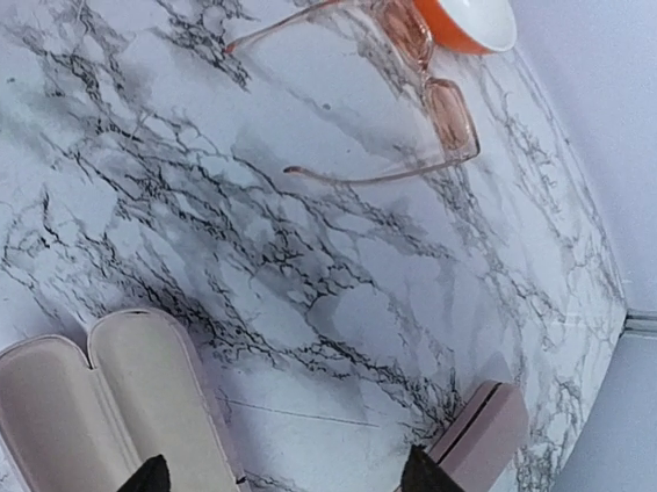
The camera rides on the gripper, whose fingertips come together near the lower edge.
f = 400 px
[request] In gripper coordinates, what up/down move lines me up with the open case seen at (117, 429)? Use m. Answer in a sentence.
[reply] The gripper's vertical error to the open case seen at (117, 429), expressed in its own frame, is 0.071 metres down.
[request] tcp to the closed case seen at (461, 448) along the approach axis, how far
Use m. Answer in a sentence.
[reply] Along the tool axis, the closed case seen at (461, 448) sits beyond the tool tip by 0.120 metres.
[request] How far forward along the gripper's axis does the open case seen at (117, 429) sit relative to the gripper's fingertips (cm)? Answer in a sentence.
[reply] Moving straight along its axis, the tool tip reaches the level of the open case seen at (117, 429) after 7.6 centimetres.
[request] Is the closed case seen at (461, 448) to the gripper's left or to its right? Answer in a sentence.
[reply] For alignment with the closed case seen at (461, 448), the direction of travel is right.
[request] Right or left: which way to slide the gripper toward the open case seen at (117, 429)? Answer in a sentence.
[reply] With respect to the fingers, the open case seen at (117, 429) is located on the left.
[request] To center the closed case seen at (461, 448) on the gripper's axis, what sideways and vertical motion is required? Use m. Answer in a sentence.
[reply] To line the gripper up with the closed case seen at (461, 448) in its own frame, it should move 0.137 metres right and 0.148 metres down.
